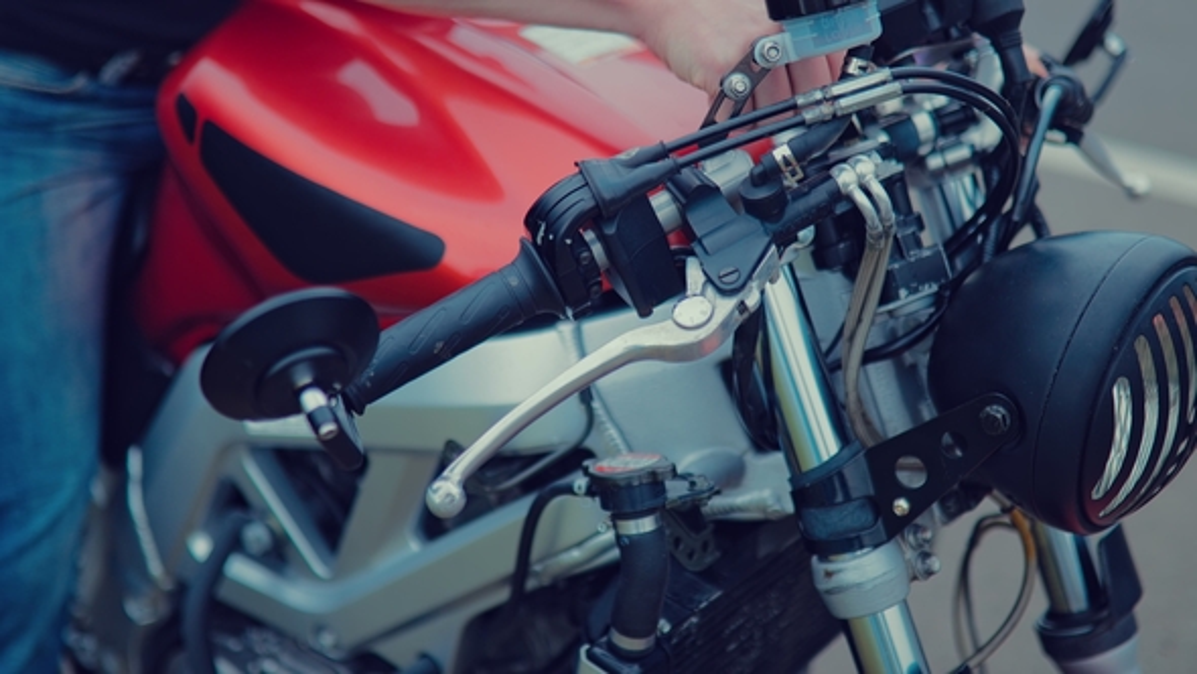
Lengthwise, the chrome brake lever @ [640, 344] comes in at around 7 in.
The estimated distance from the handlebar grip @ [457, 325] to the chrome brake lever @ [640, 344] is 3 in.
From the lens, the chrome brake lever @ [640, 344] is about 35 in away.
